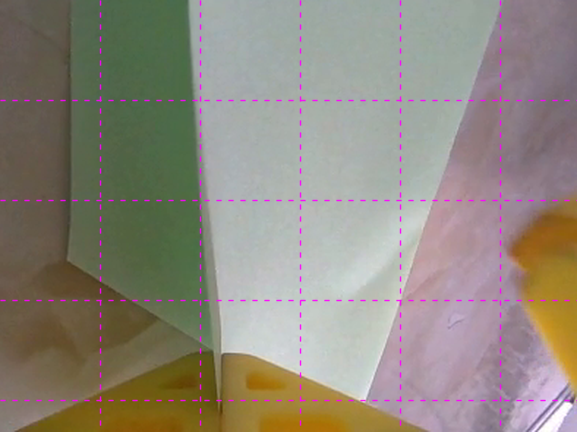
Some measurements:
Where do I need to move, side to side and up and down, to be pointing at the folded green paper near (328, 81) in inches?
Translate 0.7 in to the right and 1.7 in up.

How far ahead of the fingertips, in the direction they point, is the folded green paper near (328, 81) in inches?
Roughly 1.1 in.

